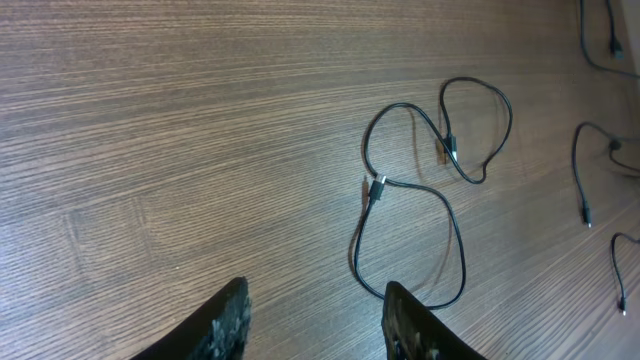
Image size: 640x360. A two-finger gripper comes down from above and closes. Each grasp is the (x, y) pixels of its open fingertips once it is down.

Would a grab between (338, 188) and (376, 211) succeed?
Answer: No

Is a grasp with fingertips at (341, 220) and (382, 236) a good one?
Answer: No

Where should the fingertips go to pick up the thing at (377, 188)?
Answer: [[359, 183], [385, 195]]

